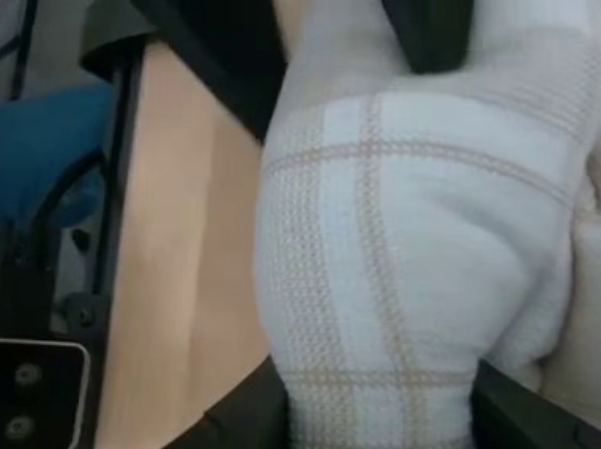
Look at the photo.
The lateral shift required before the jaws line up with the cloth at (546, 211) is 1 inch to the right.
